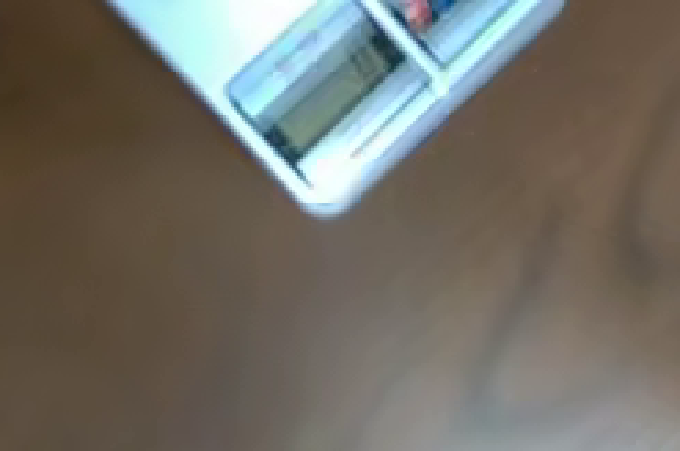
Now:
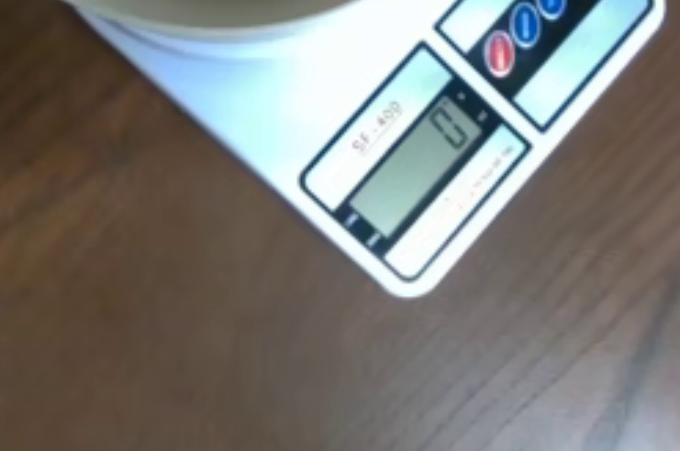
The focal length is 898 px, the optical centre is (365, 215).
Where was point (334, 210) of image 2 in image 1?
[253, 119]
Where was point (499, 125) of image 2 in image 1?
[404, 59]
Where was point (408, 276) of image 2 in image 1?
[317, 188]
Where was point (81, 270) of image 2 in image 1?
[20, 161]
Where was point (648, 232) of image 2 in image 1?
[535, 170]
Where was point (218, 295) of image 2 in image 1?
[143, 193]
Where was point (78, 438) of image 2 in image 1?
[2, 312]
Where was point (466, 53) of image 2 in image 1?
out of view
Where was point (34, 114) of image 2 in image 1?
out of view
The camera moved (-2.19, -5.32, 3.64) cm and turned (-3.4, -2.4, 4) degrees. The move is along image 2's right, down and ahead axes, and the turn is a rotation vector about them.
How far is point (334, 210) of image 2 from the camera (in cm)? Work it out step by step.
Match in image 1: (253, 119)
Lens distortion: small
Corrected for the turn = (253, 119) rotated by (3.4, 2.4, -4) degrees = (282, 72)
Disparity in y = 72 − 210 = -138 px
Pixels from centre = 72 − 215 = -143 px
Depth = (focal length × move down − pixels from centre × move ahead) ÷ disparity = (898 × (-5.32) − (-143) × 3.64) ÷ (-138) = (-4777.36 − (-520.52)) ÷ (-138) = -4256.84 ÷ (-138) = 30.8 cm
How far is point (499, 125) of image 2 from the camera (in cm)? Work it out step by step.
Match in image 1: (404, 59)
Lens distortion: small
Corrected for the turn = (404, 59) rotated by (3.4, 2.4, -4) degrees = (429, -1)
Disparity in y = -1 − 125 = -126 px
Pixels from centre = -1 − 215 = -216 px
Depth = (focal length × move down − pixels from centre × move ahead) ÷ disparity = (898 × (-5.32) − (-216) × 3.64) ÷ (-126) = (-4777.36 − (-786.24)) ÷ (-126) = -3991.12 ÷ (-126) = 31.7 cm
